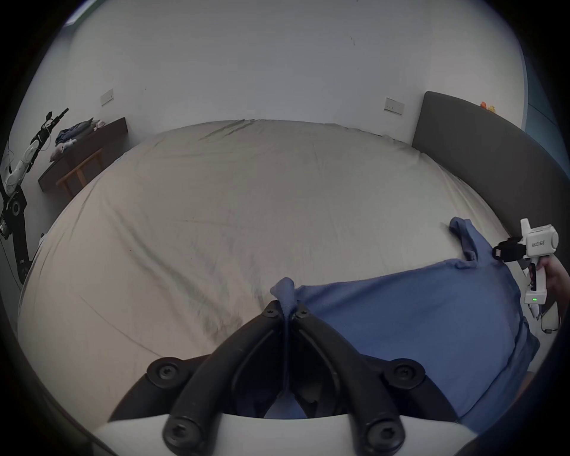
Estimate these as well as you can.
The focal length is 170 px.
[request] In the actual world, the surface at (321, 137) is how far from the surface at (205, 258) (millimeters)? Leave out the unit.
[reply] 690
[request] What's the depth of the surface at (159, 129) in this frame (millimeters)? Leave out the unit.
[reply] 850
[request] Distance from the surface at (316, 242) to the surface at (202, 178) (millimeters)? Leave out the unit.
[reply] 301
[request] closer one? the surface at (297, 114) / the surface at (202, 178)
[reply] surface at (202, 178)
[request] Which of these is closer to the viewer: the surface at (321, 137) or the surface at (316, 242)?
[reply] surface at (316, 242)
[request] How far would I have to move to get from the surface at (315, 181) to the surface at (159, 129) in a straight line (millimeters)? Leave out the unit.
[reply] 1238
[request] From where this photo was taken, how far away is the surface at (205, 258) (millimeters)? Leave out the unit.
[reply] 206
